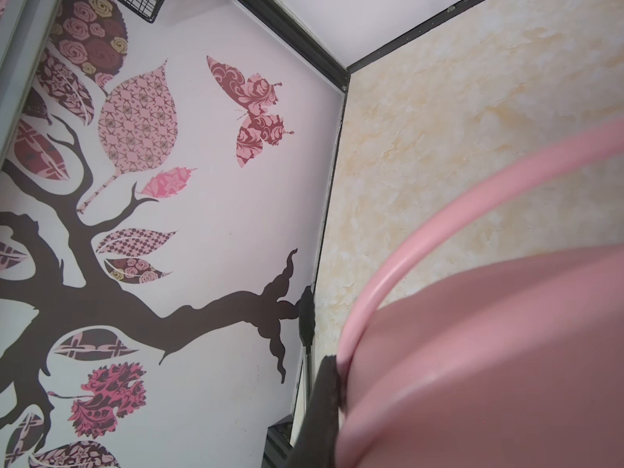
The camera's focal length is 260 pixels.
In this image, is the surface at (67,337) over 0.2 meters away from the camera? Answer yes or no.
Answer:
yes
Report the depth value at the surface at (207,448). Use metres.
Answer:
0.481 meters
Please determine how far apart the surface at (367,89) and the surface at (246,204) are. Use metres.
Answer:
0.325 meters
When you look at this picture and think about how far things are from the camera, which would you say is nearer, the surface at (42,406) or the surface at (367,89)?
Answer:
the surface at (42,406)
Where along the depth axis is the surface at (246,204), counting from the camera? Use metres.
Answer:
0.509 meters
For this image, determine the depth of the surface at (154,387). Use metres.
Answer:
0.432 meters
